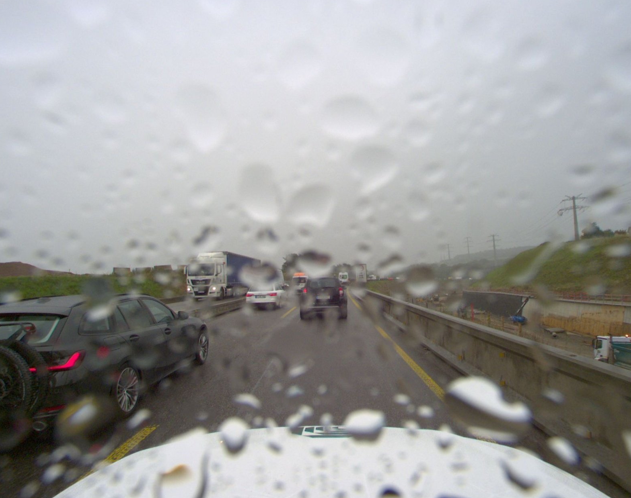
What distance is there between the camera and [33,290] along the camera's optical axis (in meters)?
27.3

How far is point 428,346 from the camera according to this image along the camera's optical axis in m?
8.56

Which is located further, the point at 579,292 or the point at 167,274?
the point at 579,292

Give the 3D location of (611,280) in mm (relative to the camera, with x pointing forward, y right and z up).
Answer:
(62048, 47288, -5167)

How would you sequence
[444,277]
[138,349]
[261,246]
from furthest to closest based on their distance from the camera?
[261,246] → [444,277] → [138,349]

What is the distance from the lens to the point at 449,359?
6232 millimetres

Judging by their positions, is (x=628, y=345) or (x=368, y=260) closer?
(x=628, y=345)

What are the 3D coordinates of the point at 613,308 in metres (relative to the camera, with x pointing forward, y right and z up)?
(52.35, 40.43, -8.04)

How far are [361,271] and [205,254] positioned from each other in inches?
685

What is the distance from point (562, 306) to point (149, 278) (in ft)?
217

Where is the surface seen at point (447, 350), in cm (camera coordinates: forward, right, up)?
(731, 250, -192)

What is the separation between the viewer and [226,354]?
8.13 m

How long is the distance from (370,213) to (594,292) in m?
38.6

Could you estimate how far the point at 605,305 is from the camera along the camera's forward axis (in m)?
54.3

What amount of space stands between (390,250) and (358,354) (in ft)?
117

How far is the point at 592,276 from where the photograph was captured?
6935 centimetres

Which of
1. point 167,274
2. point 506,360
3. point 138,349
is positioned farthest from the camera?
point 167,274

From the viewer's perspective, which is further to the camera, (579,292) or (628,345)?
(579,292)

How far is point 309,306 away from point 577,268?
8445 centimetres

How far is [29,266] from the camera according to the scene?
47.3 m

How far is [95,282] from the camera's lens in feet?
117

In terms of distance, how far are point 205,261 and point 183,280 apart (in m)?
23.8

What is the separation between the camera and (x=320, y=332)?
1388 centimetres
